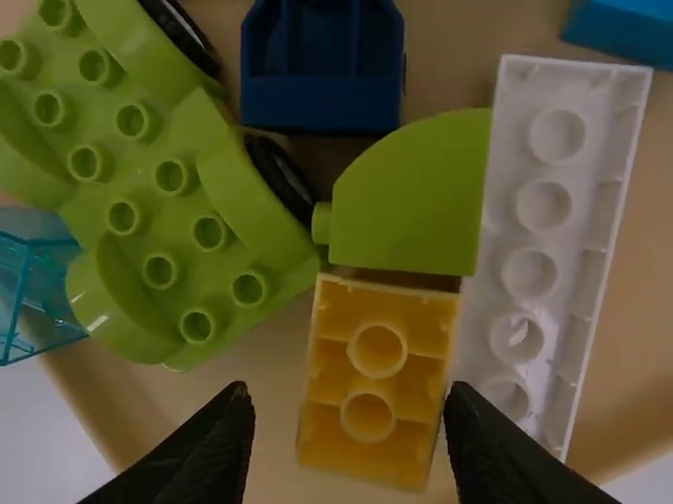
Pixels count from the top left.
Quick sanity check: is the white plate seen at [548, 253] closer than 3 centimetres to the end effector tips? Reply YES or NO.
NO.
What depth would a depth sensor at the camera report for the yellow block seen at [379, 383]? A rough figure will do. Say it as you would aloud.
Eight centimetres.
